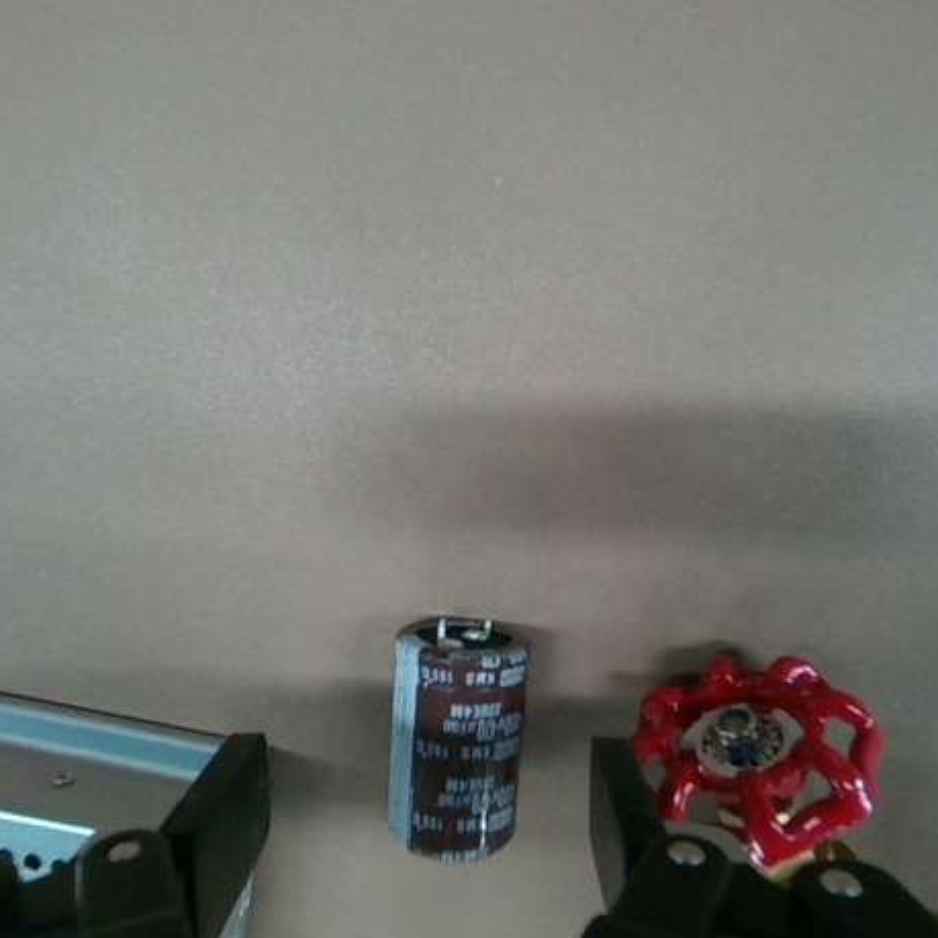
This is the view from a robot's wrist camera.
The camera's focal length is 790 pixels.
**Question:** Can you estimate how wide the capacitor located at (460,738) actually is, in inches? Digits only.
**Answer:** 1.1

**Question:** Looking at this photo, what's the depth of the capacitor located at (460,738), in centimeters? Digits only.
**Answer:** 16.5

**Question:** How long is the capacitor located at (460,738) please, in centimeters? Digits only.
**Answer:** 5.3

